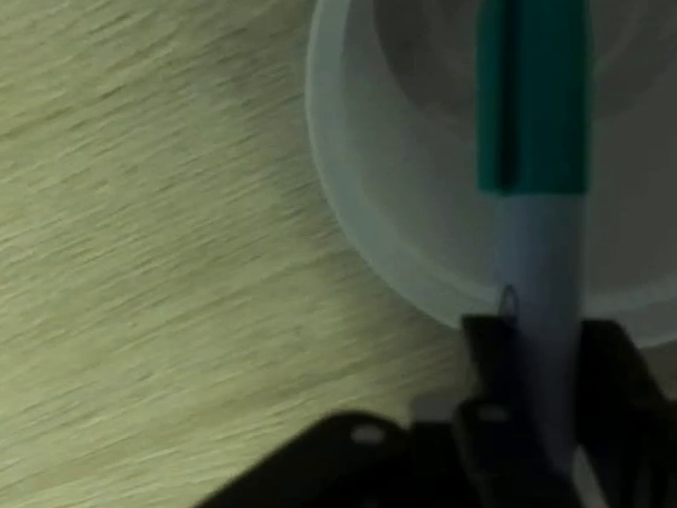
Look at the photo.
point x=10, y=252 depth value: 26.1 centimetres
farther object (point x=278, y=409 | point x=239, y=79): point x=278, y=409
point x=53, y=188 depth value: 25.2 centimetres
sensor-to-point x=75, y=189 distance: 25.2 centimetres
